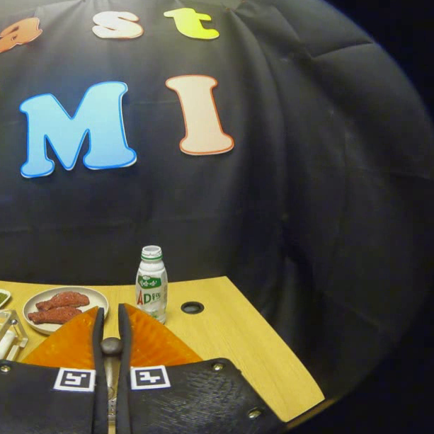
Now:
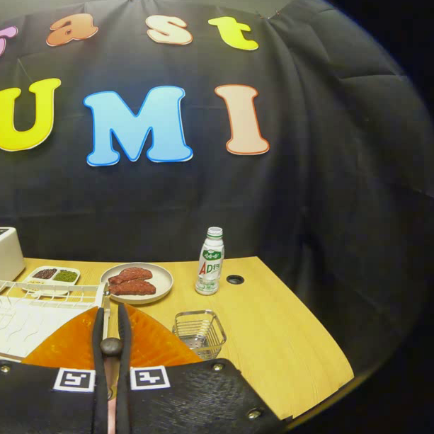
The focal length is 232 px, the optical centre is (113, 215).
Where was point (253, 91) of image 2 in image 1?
[211, 81]
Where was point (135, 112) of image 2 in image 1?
[71, 115]
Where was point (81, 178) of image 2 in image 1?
[17, 190]
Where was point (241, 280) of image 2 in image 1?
[200, 307]
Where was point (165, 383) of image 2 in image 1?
on the gripper
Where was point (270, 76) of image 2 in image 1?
[233, 65]
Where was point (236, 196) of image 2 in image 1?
[195, 205]
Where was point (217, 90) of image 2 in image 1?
[168, 82]
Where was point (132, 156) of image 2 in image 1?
[68, 164]
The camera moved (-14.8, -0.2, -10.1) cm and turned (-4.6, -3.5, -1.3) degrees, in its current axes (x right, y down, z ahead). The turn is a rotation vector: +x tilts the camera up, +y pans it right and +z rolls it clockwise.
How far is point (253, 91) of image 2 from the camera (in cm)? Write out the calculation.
Same point in image 1: (211, 81)
Lens distortion: too large to triangulate
Estimated depth ~ 60.6 cm
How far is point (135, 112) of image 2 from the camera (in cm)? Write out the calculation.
Same point in image 1: (71, 115)
Lens distortion: too large to triangulate
Estimated depth ~ 69.2 cm
